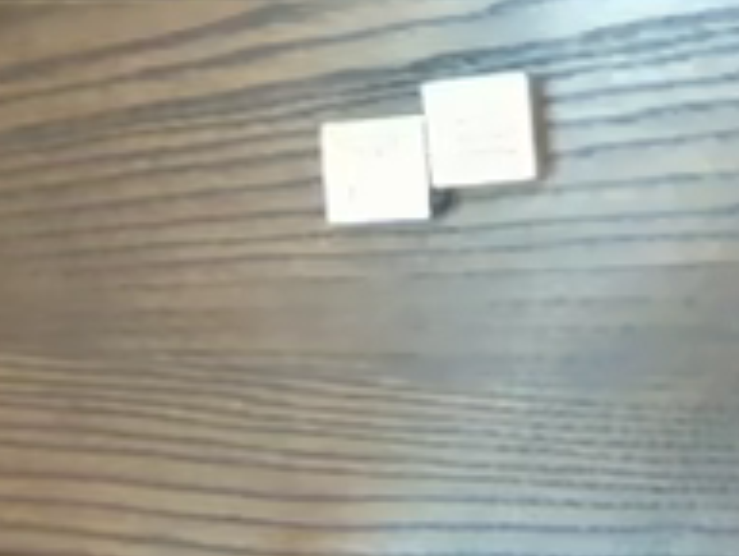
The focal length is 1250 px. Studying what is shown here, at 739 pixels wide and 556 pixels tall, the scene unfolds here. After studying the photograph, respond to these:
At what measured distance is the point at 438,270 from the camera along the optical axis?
0.40 m

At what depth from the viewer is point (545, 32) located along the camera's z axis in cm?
37.8

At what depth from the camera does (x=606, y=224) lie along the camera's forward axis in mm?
381

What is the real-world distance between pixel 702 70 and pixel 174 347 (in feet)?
0.62

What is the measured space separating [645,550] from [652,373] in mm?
54

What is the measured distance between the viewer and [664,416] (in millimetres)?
385

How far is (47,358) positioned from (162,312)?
4.7 cm

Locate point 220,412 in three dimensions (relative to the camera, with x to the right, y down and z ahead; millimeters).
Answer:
(-51, 45, 418)

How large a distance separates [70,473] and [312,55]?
0.17 meters

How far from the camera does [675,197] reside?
0.38 m

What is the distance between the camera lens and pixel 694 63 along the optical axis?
370mm

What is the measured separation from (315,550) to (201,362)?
73 millimetres

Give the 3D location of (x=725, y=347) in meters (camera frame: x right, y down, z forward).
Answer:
(0.103, 0.020, 0.378)

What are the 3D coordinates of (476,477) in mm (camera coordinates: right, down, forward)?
(32, 62, 400)

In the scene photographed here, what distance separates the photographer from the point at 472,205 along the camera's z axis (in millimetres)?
390

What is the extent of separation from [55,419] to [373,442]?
114 millimetres

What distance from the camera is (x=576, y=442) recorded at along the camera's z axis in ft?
1.29

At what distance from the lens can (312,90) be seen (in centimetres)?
39.6
